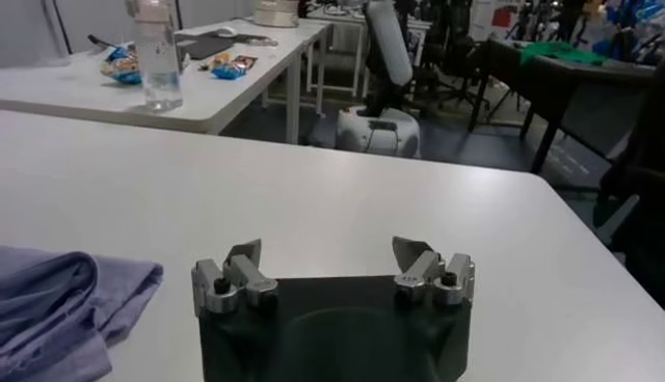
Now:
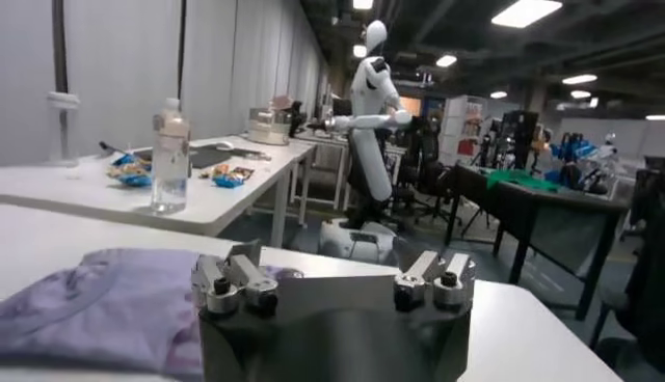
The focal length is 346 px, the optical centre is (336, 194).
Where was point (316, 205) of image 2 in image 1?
[333, 92]
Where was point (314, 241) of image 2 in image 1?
[331, 131]
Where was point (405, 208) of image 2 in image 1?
[429, 91]
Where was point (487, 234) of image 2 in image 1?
[516, 116]
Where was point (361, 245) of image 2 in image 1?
[379, 134]
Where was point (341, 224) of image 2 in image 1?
[359, 112]
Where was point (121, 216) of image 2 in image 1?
[117, 117]
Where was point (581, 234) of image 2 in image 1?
[620, 113]
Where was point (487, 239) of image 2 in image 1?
[516, 122]
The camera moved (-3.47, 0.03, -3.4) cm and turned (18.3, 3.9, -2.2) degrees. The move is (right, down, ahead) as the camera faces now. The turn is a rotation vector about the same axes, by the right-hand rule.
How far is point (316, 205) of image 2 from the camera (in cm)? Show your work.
Same point in image 1: (333, 92)
Lens distortion: small
Corrected for the turn = (333, 92) rotated by (-18.3, -3.9, 2.2) degrees = (311, 205)
Parallax in x = 311 − 316 = -5 px, too small to triangulate
Depth ≈ 390.5 cm
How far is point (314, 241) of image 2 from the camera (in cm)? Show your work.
Same point in image 1: (331, 131)
Lens distortion: small
Corrected for the turn = (331, 131) rotated by (-18.3, -3.9, 2.2) degrees = (308, 242)
Parallax in x = 308 − 314 = -6 px, too small to triangulate
Depth ≈ 281.0 cm
